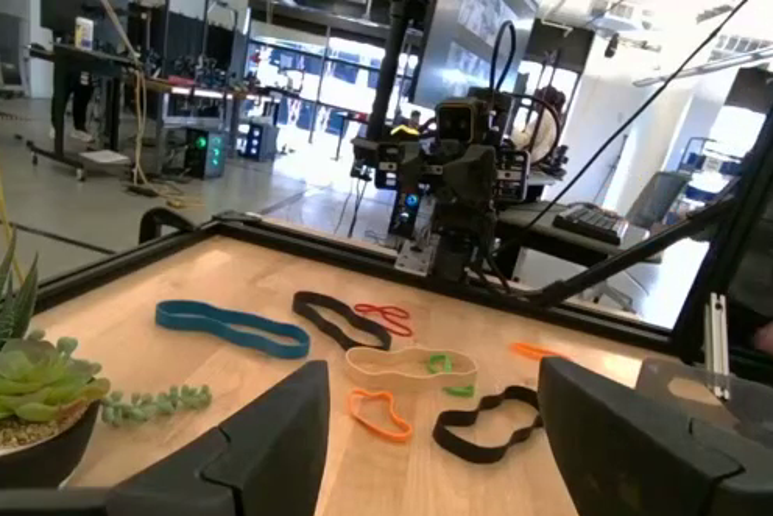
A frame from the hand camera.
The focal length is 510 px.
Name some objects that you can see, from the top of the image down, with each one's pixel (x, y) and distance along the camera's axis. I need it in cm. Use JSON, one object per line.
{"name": "black computer tower", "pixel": [259, 144], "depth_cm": 512.1}
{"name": "black computer tower", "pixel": [204, 155], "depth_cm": 482.6}
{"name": "black keyboard", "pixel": [588, 222], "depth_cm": 119.7}
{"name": "black rubber band", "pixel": [303, 303], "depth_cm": 58.2}
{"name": "red rubber band", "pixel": [391, 314], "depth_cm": 64.2}
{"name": "blue rubber band", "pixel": [181, 315], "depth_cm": 48.3}
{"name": "beige rubber band", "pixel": [371, 368], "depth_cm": 49.9}
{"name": "black rubber band", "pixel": [443, 437], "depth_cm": 40.6}

